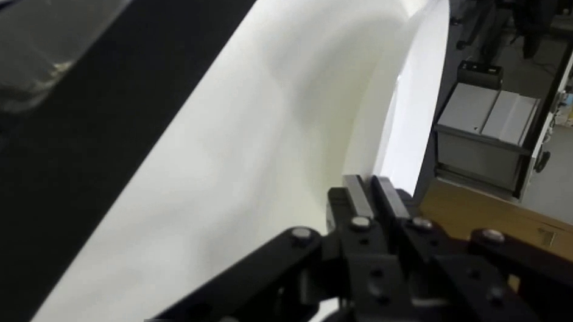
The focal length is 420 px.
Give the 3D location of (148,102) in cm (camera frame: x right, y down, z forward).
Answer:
(-4.0, -1.7, 12.0)

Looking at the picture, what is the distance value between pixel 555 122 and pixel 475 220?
1.03m

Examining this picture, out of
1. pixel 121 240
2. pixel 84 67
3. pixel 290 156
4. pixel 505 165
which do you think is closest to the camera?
pixel 84 67

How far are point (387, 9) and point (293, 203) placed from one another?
119mm

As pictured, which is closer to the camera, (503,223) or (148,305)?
(148,305)

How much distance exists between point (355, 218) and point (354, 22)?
11.4 centimetres

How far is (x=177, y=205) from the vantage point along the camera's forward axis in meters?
0.14

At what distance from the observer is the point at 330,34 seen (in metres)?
0.19

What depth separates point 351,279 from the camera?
3.68 inches

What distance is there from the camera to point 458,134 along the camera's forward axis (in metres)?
3.15

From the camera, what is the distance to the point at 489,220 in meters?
3.45

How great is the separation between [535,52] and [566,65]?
0.26m

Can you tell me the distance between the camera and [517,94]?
3.03m

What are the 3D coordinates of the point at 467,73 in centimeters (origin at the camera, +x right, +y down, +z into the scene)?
(142.2, -68.9, 325.6)

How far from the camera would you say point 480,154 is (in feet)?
10.58

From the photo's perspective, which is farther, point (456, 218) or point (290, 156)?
point (456, 218)

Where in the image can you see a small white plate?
[419, 89]

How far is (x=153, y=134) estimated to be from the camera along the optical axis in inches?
4.94
